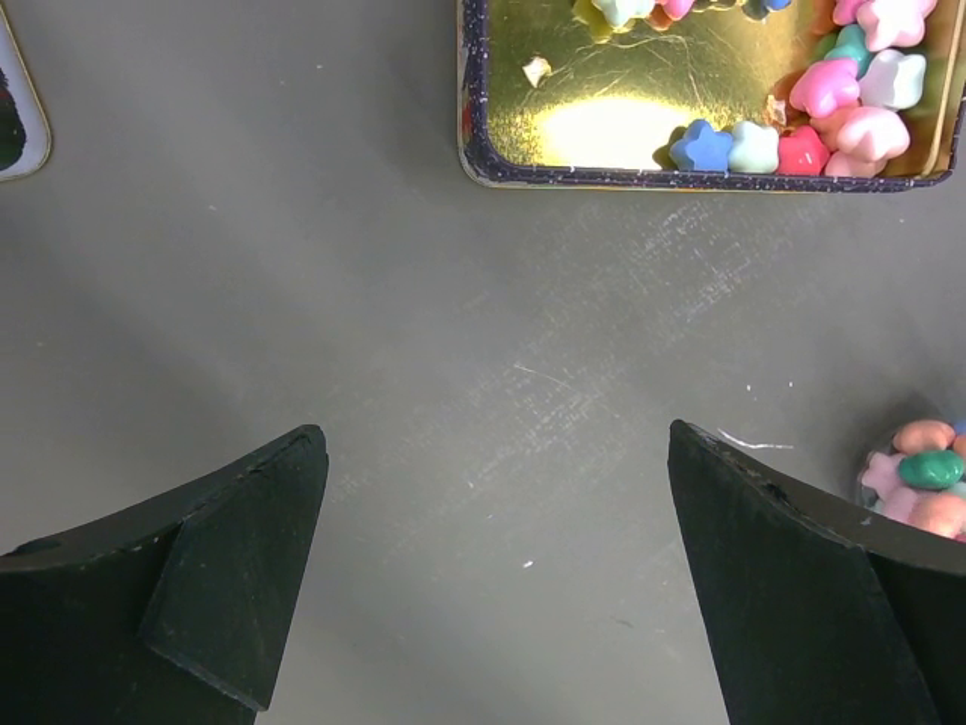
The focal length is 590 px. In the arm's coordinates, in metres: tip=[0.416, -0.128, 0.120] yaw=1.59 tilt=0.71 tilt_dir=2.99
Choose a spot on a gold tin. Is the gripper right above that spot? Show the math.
Gold tin: pixel (606, 97)
Spot straight below the gripper: (464, 367)
Error right in the picture: about 0.056 m
Error up in the picture: about 0.107 m
Picture right, in the arm's axes = (cos(yaw), sin(yaw)) = (cos(1.59), sin(1.59)) = (-0.019, 1.000)
Picture up, in the arm's axes = (-sin(yaw), cos(yaw)) = (-1.000, -0.019)
Move = error right * picture right + error up * picture up = 0.056 * (-0.019, 1.000) + 0.107 * (-1.000, -0.019) = (-0.108, 0.054) m
New position = tip + move = (0.416, -0.128) + (-0.108, 0.054) = (0.308, -0.074) m
Length of the move = sqrt((-0.108)^2 + 0.054^2) = 0.121 m
Lined up (within 0.02 m)? 0.121 >= 0.02, so no
